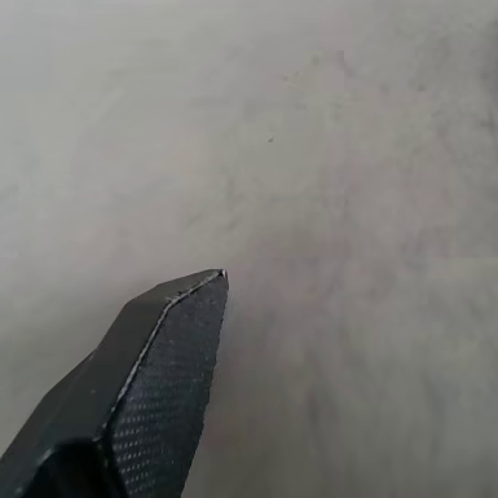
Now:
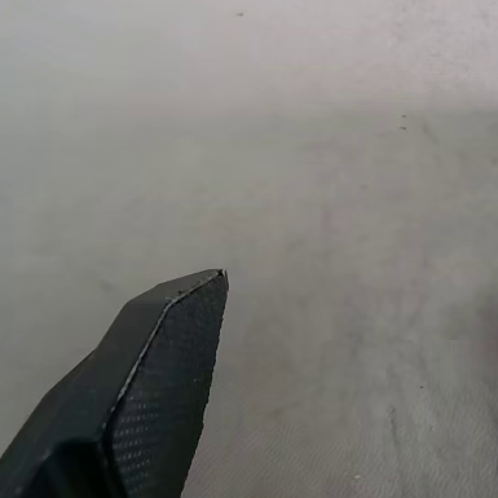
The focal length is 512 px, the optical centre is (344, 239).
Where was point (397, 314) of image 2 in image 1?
[316, 278]
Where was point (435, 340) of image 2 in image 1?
[358, 301]
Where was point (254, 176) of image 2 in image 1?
[151, 141]
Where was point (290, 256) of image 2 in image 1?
[194, 227]
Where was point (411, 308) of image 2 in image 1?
[331, 268]
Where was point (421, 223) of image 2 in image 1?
[339, 169]
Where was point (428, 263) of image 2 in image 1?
[349, 214]
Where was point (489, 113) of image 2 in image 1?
[412, 31]
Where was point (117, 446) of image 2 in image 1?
on the gripper
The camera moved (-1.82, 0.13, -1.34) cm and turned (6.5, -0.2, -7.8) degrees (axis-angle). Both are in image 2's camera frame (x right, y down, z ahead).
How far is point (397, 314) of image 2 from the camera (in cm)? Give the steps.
In image 1: (316, 278)
Lens distortion: small
Without the rotation = (316, 278) rotated by (-6.5, 0.2, 7.8) degrees = (308, 333)
Shift in x = 308 - 397 = -89 px
Pixels from centre = 308 - 344 = -36 px
Depth = (focal length · move right - pixels from centre · move ahead) / shift = (512 · (-1.82) - (-36) · (-1.34)) / (-89) = (-931.84 - 48.24) / (-89) = -980.08 / (-89) = 11.0 cm
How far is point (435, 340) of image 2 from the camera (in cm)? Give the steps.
In image 1: (358, 301)
Lens distortion: small
Without the rotation = (358, 301) rotated by (-6.5, 0.2, 7.8) degrees = (347, 362)
Shift in x = 347 - 435 = -88 px
Pixels from centre = 347 - 344 = 3 px
Depth = (focal length · move right - pixels from centre · move ahead) / shift = (512 · (-1.82) - 3 · (-1.34)) / (-88) = (-931.84 - (-4.02)) / (-88) = -927.82 / (-88) = 10.5 cm
